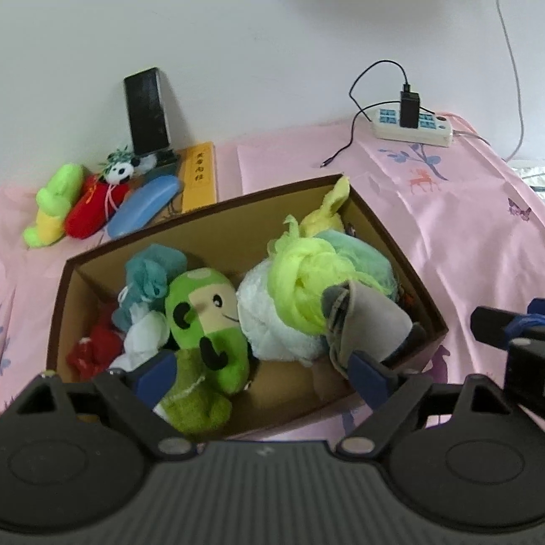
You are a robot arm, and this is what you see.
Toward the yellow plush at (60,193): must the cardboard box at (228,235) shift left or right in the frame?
Left.
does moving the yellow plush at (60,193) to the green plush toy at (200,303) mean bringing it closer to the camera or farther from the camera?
Closer.
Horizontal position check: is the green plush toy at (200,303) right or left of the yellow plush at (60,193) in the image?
Right.
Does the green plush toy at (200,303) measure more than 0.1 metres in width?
Nope.
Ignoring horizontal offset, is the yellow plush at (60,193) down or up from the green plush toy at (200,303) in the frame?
Up.
